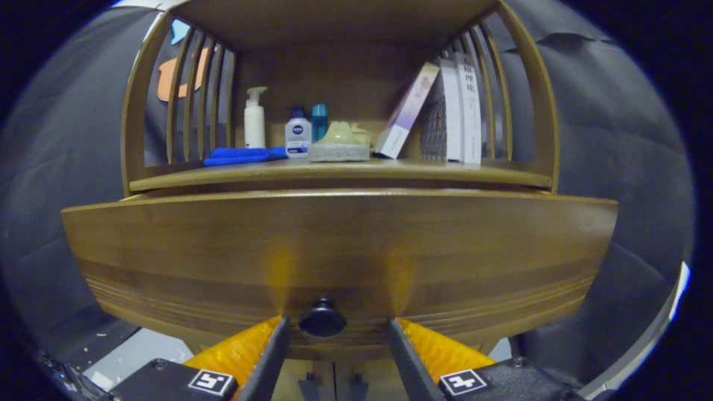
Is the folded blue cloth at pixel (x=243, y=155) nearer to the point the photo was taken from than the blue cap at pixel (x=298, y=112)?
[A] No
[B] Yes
[B]

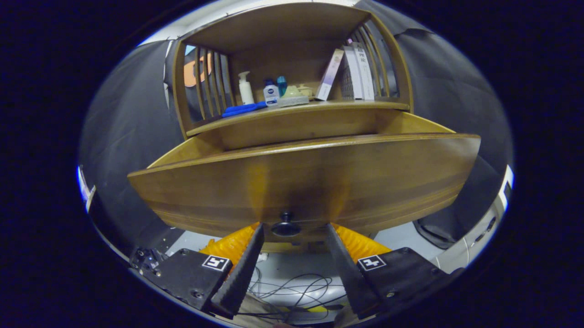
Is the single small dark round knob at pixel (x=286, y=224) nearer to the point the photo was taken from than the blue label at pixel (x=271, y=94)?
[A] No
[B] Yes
[B]

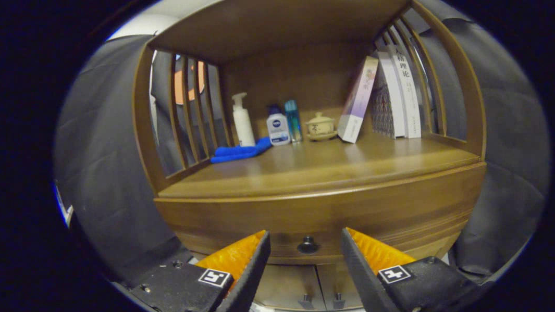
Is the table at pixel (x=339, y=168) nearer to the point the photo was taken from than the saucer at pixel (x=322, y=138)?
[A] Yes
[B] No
[A]

